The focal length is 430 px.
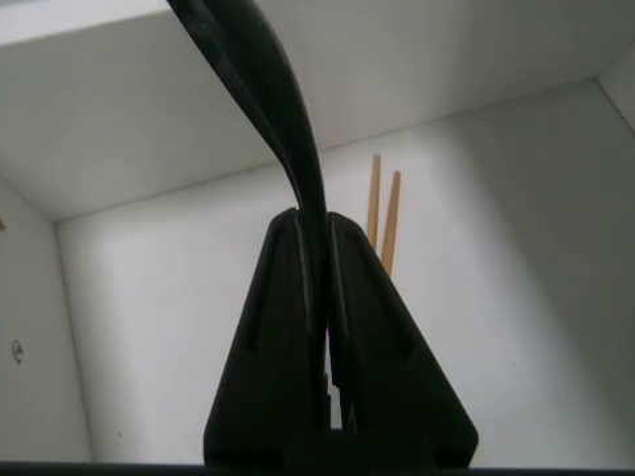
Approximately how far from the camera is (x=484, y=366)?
251 mm

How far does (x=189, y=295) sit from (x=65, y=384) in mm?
79

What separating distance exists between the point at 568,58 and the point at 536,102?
0.111ft

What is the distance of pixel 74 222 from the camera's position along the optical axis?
26.6 cm

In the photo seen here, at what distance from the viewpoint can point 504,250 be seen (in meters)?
0.280

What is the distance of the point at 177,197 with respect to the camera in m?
0.274

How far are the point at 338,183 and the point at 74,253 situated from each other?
17.5 cm

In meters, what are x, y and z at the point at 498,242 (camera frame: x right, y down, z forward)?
(0.113, 0.003, 0.282)

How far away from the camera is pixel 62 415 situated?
0.205 metres

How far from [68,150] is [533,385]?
0.283m

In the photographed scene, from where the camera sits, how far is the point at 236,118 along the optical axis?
24.0cm

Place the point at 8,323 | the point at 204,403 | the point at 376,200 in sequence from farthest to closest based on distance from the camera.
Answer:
the point at 376,200 → the point at 204,403 → the point at 8,323

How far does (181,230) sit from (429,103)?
0.182 metres

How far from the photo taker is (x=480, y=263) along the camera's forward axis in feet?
0.905

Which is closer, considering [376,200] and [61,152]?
[61,152]

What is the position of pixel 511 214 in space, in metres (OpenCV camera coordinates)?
(0.124, -0.015, 0.289)

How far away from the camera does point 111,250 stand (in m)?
0.258

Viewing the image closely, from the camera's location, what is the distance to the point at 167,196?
10.80 inches

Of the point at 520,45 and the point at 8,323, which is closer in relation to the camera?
the point at 8,323

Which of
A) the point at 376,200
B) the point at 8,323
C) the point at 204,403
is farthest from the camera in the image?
the point at 376,200

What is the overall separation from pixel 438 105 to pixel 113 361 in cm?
26.2

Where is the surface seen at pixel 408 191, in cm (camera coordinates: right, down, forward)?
(5.9, -3.1, 29.1)

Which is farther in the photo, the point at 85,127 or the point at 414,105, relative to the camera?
the point at 414,105
